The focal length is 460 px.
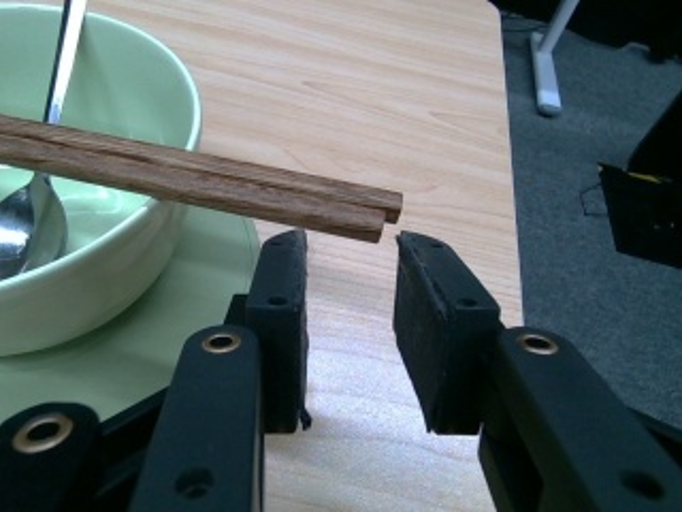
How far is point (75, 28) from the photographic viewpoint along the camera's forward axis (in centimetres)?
15.3

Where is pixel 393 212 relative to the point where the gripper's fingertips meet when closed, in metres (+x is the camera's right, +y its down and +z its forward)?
(0.008, -0.015, -0.022)

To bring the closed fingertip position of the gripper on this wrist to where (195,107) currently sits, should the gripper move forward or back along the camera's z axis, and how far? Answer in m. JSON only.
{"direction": "forward", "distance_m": 0.018}

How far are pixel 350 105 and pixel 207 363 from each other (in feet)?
0.729

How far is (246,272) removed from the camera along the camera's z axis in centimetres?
17.9

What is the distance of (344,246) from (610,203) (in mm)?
1241

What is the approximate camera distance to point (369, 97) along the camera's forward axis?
26.9 centimetres

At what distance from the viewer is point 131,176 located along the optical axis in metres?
0.088

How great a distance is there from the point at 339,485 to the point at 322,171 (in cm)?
14.0

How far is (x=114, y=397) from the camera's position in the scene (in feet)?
0.467

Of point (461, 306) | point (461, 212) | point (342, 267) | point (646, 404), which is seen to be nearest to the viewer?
point (461, 306)

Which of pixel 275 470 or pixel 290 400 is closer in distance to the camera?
pixel 290 400

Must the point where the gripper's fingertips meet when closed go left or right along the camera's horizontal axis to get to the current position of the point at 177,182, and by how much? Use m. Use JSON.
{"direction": "left", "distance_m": 0.034}

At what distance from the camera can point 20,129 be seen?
9.1 cm

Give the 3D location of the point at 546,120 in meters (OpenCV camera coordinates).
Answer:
(0.618, -0.409, 1.429)

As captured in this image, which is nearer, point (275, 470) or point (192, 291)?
point (275, 470)

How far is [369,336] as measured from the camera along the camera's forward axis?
176 millimetres

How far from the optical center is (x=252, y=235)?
0.190 m

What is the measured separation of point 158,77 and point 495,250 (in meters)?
0.155

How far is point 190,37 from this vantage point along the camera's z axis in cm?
28.2

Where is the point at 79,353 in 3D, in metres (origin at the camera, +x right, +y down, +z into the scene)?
(-0.087, 0.032, 0.149)

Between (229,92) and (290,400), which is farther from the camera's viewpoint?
(229,92)

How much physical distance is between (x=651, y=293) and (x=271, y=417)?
1.231 metres

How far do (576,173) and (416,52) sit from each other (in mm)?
1154

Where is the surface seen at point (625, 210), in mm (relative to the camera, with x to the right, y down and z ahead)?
(722, -117, 1216)

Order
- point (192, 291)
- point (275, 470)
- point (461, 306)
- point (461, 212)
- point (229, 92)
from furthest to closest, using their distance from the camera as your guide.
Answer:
point (229, 92) → point (461, 212) → point (192, 291) → point (275, 470) → point (461, 306)

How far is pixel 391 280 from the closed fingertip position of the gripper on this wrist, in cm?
8.3
